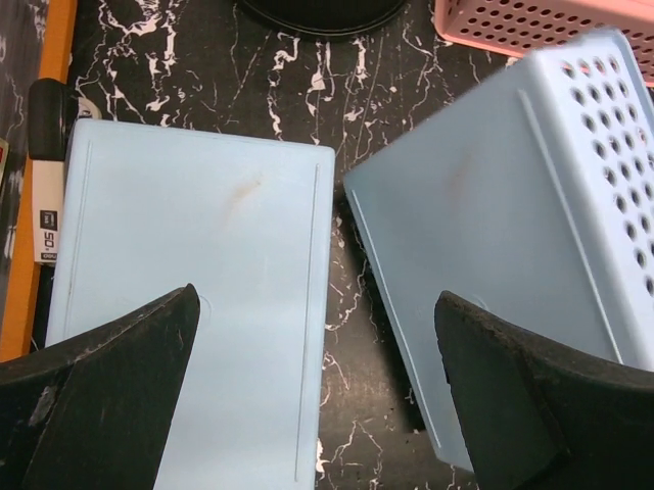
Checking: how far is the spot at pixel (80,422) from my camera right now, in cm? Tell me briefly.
I'd say 7.6 cm.
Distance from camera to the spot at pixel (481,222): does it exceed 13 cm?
yes
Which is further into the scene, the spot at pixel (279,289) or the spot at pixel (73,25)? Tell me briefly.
That's the spot at pixel (73,25).
